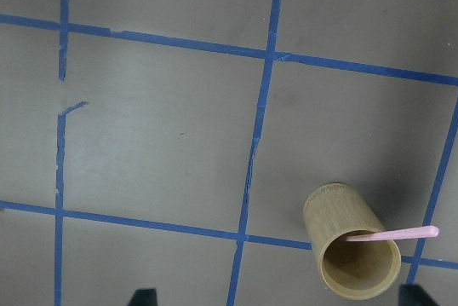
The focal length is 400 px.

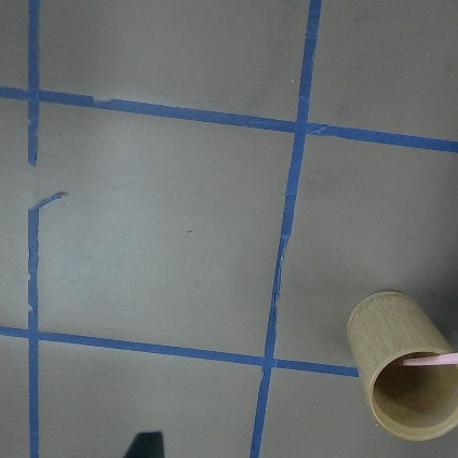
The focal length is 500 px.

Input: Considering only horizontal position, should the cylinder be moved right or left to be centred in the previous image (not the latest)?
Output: Left
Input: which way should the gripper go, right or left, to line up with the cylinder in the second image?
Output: Right
